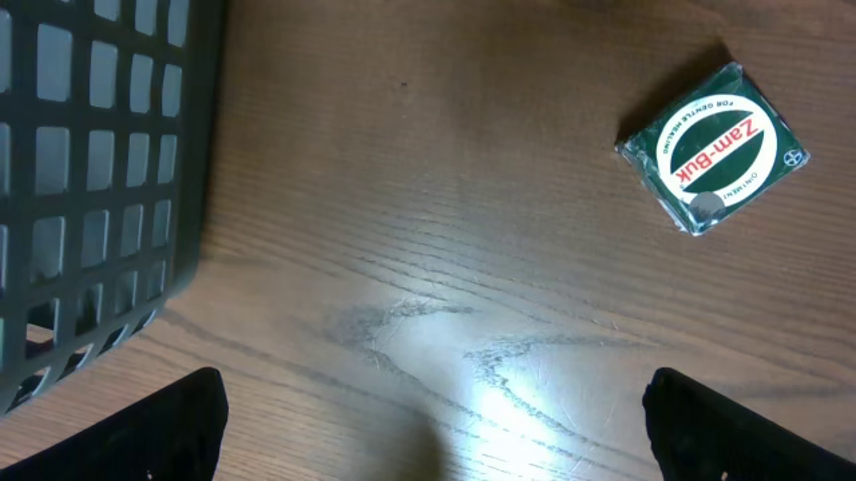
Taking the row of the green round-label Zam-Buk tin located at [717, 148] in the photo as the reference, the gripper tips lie below it.
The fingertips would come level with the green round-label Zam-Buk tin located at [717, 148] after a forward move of 14.3 cm.
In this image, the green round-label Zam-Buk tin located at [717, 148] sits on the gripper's right.
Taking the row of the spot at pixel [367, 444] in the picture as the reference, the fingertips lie above it.
